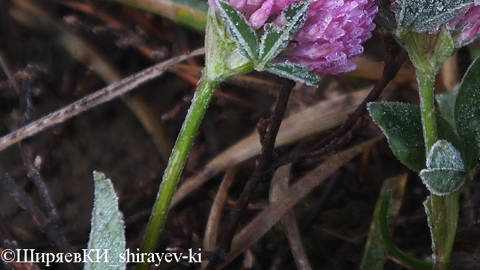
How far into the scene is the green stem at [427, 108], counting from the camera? 13.0 cm
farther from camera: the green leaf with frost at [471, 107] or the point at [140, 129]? The point at [140, 129]
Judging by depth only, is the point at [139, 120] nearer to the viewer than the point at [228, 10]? No
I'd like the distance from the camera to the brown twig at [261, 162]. 14.0 cm
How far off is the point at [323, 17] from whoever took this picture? 12.2 cm
